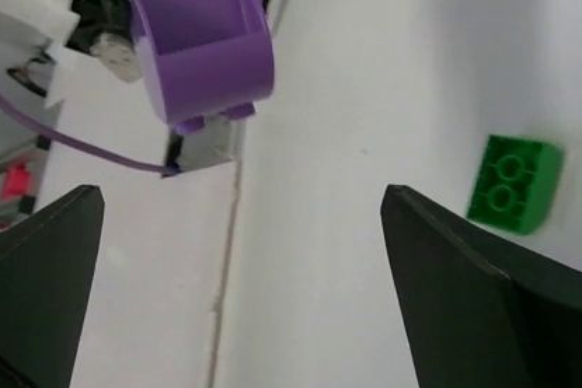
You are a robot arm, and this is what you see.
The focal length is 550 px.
Input: Current distance from fingertips to the purple lego?
A: 7.7 cm B: 2.4 cm C: 4.4 cm
Output: C
